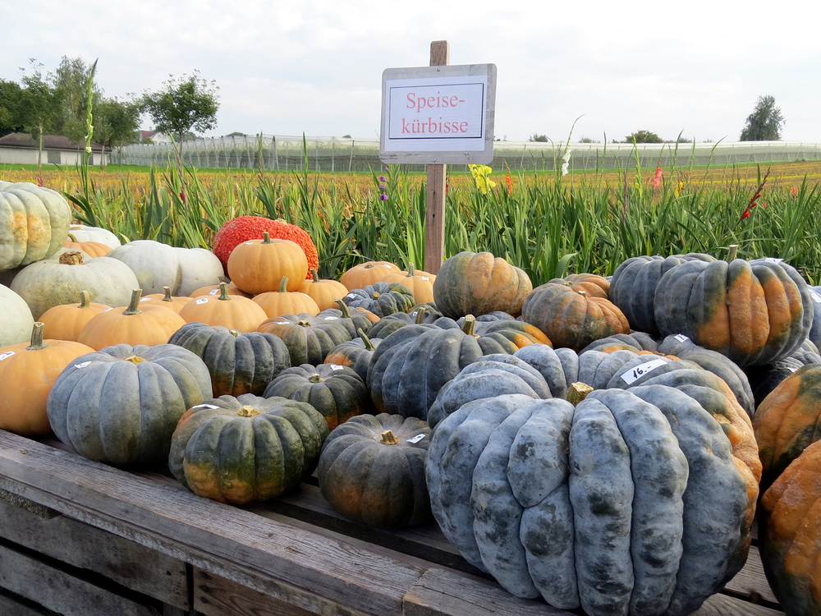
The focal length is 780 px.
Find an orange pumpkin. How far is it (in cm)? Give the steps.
Position in the image: (131, 325)
Opposite edges: (80, 333), (184, 319)
Apparent span = √((184 − 80)² + (333 − 319)²) = 105 px
Physical span ≈ 20.4 cm
Distance = focal length × physical span / apparent span = 780 × 20.4 / 105 = 151.5 cm
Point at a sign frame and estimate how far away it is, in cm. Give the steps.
Position in the image: (440, 141)
Opposite edges: (380, 131), (495, 101)
Apparent span = √((495 − 380)² + (131 − 101)²) = 119 px
Physical span ≈ 31.3 cm
Distance = focal length × physical span / apparent span = 780 × 31.3 / 119 = 205.2 cm
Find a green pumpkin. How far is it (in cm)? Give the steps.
Position in the image: (126, 402)
Opposite edges: (52, 426), (208, 374)
Apparent span = √((208 − 52)² + (426 − 374)²) = 164 px
Physical span ≈ 25.6 cm
Distance = focal length × physical span / apparent span = 780 × 25.6 / 164 = 121.8 cm
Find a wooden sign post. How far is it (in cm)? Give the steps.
Position in the image: (436, 188)
Opposite edges: (433, 272), (441, 40)
Apparent span = √((441 − 433)² + (272 − 40)²) = 232 px
Physical span ≈ 63.3 cm
Distance = focal length × physical span / apparent span = 780 × 63.3 / 232 = 212.8 cm
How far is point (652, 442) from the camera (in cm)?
89.3
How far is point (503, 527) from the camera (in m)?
0.912
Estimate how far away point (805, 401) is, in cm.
103.2
